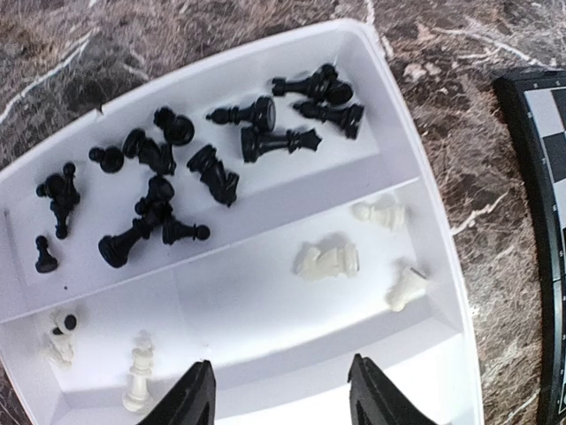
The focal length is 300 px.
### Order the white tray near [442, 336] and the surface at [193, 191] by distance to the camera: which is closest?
Should be the white tray near [442, 336].

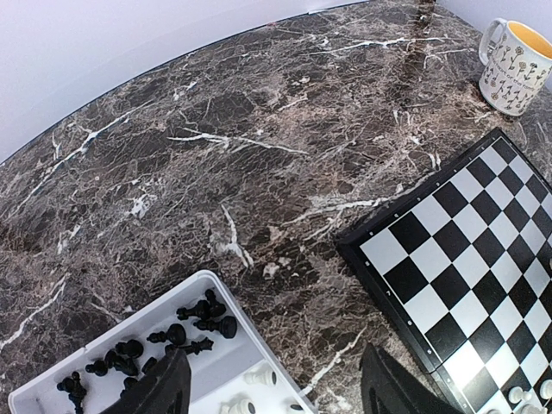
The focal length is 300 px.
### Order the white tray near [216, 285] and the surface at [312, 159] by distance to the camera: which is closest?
Should be the white tray near [216, 285].

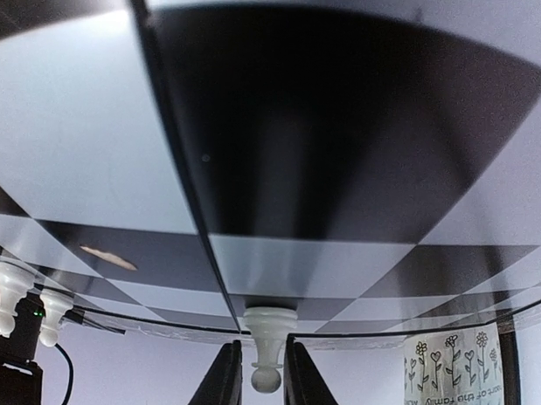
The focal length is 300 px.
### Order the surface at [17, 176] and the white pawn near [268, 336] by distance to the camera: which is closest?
Should be the surface at [17, 176].

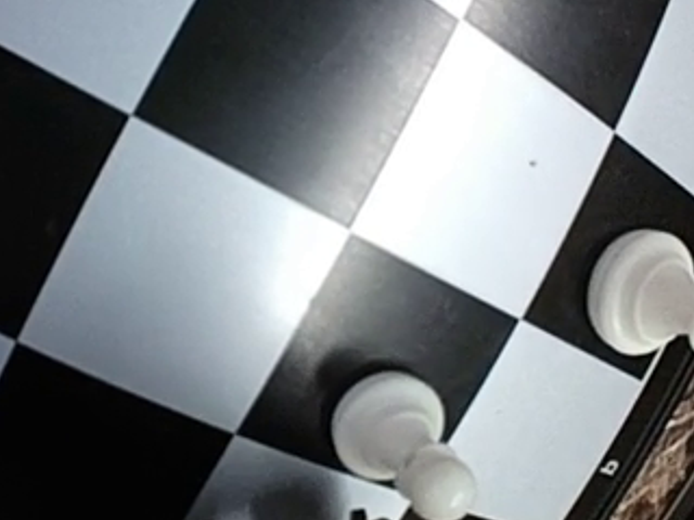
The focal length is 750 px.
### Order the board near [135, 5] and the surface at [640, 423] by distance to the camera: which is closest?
Should be the board near [135, 5].

